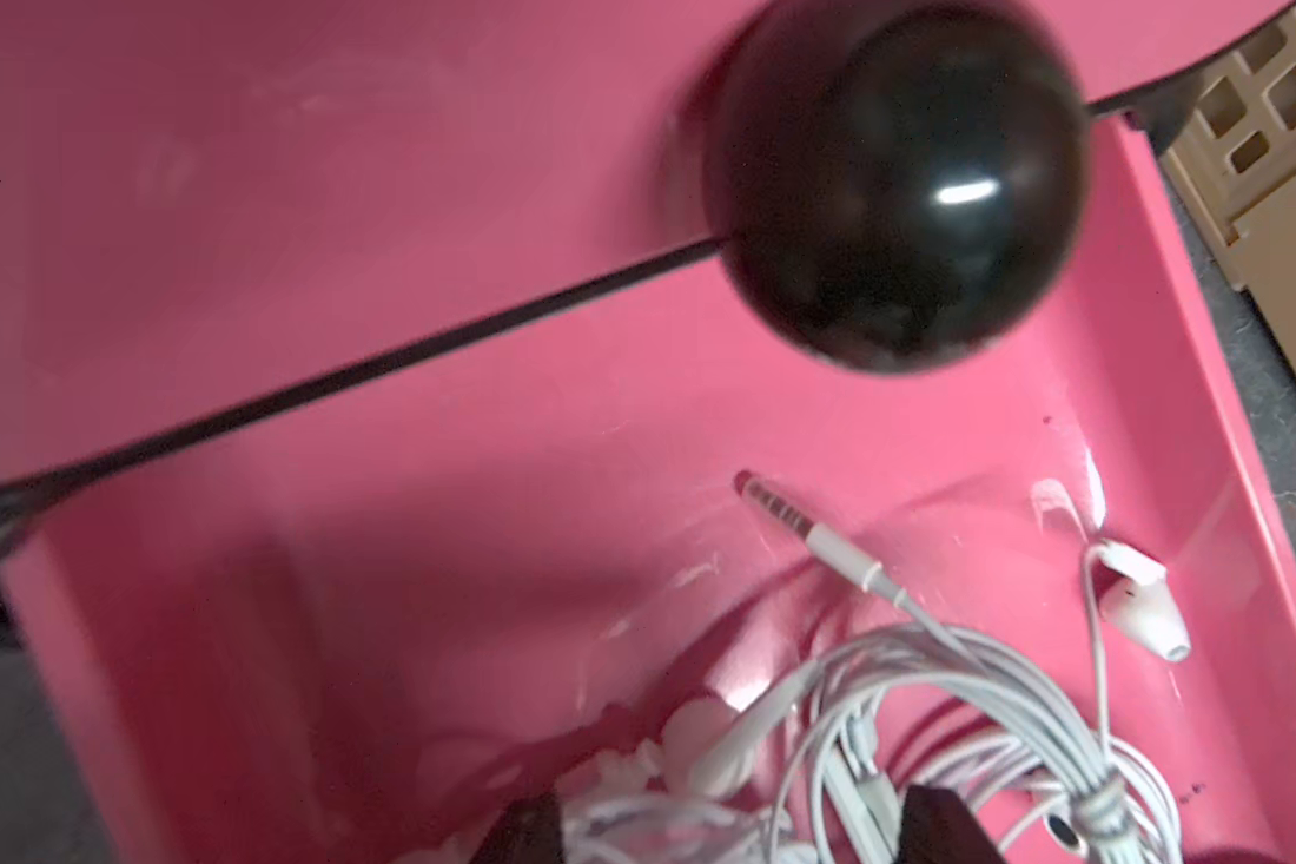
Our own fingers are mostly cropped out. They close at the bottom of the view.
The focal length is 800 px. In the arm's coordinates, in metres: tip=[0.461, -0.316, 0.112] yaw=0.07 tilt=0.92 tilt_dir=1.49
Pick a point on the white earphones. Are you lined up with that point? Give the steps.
White earphones: pixel (956, 743)
Spot straight below the gripper: (695, 818)
Gap right in the picture ≈ 0.051 m
Gap up in the picture ≈ 0.010 m
Picture right, in the arm's axes = (cos(yaw), sin(yaw)) = (cos(0.07), sin(0.07)) = (0.998, 0.070)
Picture up, in the arm's axes = (-sin(yaw), cos(yaw)) = (-0.070, 0.998)
Move = gap right * picture right + gap up * picture up = 0.051 * (0.998, 0.070) + 0.010 * (-0.070, 0.998) = (0.050, 0.014) m
Goal = tip + move = (0.461, -0.316) + (0.050, 0.014) = (0.511, -0.302) m
Distance to move = sqrt(0.050^2 + 0.014^2) = 0.052 m
Lined up (within 0.02 m)? 0.052 >= 0.02, so no
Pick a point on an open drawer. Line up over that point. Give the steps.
Open drawer: pixel (1262, 613)
Spot straight below the gripper: (695, 818)
Gap right in the picture ≈ 0.105 m
Gap up in the picture ≈ 0.031 m
Picture right, in the arm's axes = (cos(yaw), sin(yaw)) = (cos(0.07), sin(0.07)) = (0.998, 0.070)
Picture up, in the arm's axes = (-sin(yaw), cos(yaw)) = (-0.070, 0.998)
Move = gap right * picture right + gap up * picture up = 0.105 * (0.998, 0.070) + 0.031 * (-0.070, 0.998) = (0.103, 0.038) m
Goal = tip + move = (0.461, -0.316) + (0.103, 0.038) = (0.564, -0.278) m
Distance to move = sqrt(0.103^2 + 0.038^2) = 0.110 m
Lined up before the move (within 0.02 m)? 0.110 >= 0.02, so no
